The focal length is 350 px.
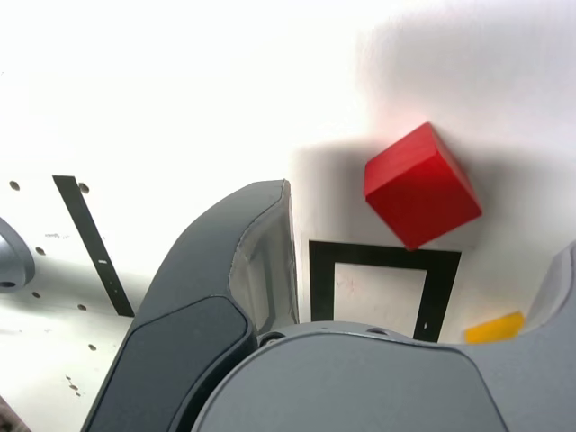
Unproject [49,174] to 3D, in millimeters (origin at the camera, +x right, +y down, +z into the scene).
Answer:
(-175, -31, 258)

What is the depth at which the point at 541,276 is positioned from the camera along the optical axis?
21.8cm

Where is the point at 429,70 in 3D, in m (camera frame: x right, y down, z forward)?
(0.070, -0.071, 0.170)

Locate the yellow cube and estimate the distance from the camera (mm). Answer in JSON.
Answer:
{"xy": [495, 328], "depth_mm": 245}

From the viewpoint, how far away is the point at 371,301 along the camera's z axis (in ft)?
0.851

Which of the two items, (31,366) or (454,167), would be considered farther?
(31,366)

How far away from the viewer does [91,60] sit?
0.204 m

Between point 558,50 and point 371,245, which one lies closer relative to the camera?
point 558,50

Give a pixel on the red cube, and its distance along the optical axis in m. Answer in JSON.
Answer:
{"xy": [422, 185], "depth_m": 0.160}

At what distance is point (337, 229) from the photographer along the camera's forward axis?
0.231 m

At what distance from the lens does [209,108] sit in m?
0.204

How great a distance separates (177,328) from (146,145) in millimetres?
185

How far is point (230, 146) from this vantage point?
214 millimetres

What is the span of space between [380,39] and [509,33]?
0.056m

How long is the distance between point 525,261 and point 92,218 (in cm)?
30.6

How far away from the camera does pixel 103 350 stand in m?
0.382

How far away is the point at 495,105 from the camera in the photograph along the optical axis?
172 mm

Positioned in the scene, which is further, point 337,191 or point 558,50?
point 337,191

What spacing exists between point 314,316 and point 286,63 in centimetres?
18.9
